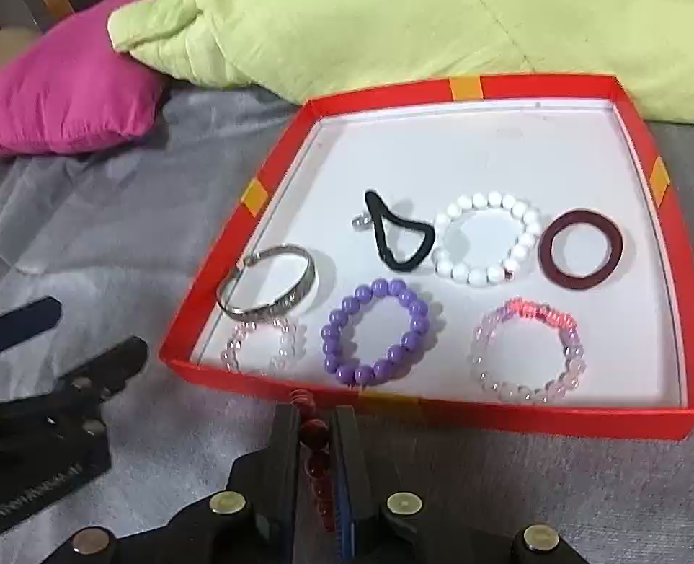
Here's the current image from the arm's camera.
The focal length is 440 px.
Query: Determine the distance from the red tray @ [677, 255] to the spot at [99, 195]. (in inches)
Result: The actual distance between the red tray @ [677, 255] and the spot at [99, 195] is close to 23.2 inches.
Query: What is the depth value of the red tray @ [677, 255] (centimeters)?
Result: Along the camera's viewing axis, the red tray @ [677, 255] is 17.2 centimeters out.
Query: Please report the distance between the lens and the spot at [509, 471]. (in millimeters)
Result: From where the picture was taken, the spot at [509, 471] is about 158 millimeters away.
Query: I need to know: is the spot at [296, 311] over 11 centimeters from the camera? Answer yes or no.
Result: Yes.
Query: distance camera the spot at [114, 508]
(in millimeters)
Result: From where the picture was taken, the spot at [114, 508] is about 195 millimeters away.
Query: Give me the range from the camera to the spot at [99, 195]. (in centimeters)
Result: Seen from the camera, the spot at [99, 195] lies at a depth of 50.0 centimeters.
